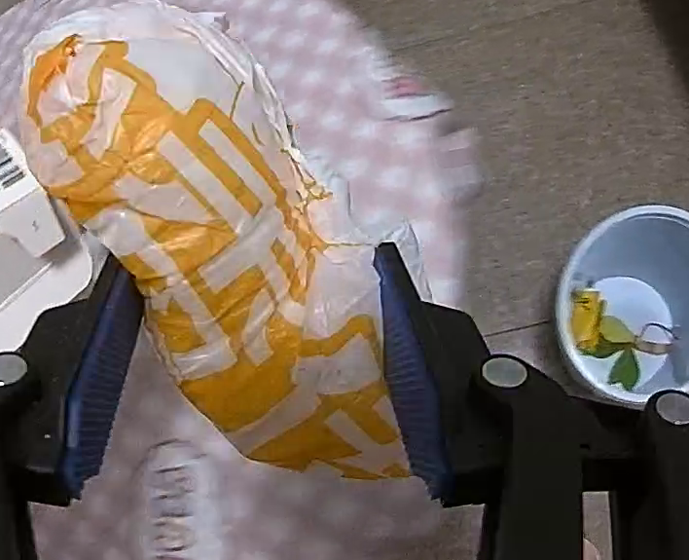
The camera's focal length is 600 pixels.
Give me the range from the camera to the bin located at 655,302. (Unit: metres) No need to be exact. about 0.89 metres
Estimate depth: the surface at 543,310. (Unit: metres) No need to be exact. about 0.96 metres
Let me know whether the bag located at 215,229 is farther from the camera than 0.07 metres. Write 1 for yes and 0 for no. 1
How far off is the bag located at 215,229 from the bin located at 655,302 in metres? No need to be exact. about 0.95 metres
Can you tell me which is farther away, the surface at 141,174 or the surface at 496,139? the surface at 496,139
